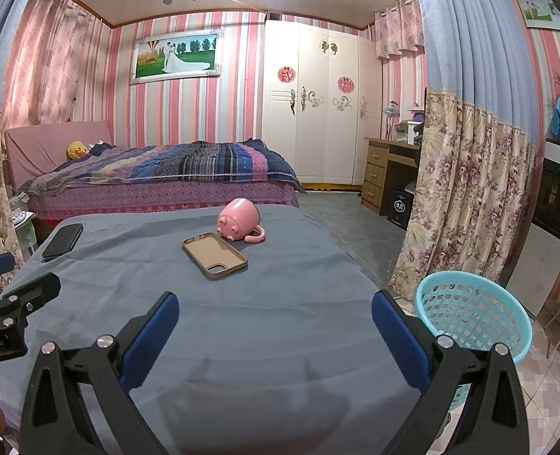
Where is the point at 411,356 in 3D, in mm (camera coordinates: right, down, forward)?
(49, 48, 68)

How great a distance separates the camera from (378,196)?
7.210 ft

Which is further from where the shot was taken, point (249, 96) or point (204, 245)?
point (249, 96)

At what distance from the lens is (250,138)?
3.120 meters

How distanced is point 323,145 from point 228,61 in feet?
5.818

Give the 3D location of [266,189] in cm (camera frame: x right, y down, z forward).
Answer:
(-8.0, -22.1, 136.3)

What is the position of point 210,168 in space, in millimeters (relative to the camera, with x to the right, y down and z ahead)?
(-405, -345, 1303)

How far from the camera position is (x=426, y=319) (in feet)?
0.868

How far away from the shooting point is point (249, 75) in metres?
2.755

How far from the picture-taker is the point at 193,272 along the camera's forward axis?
0.373 metres

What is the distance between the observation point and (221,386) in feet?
0.642

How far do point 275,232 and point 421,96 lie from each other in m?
2.563

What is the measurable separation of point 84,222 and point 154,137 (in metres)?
2.929

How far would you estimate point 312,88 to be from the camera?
8.018 ft

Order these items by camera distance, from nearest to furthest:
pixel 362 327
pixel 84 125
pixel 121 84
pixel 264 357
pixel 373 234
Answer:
pixel 264 357, pixel 362 327, pixel 373 234, pixel 84 125, pixel 121 84

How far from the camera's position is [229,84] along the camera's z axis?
108.64 inches

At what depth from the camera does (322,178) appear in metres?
2.903

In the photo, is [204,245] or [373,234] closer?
[204,245]

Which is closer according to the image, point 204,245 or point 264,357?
point 264,357

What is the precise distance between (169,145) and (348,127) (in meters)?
2.328

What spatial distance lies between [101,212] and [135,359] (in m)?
1.604

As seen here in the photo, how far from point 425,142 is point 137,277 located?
1.014 metres

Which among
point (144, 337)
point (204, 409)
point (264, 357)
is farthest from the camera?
point (264, 357)
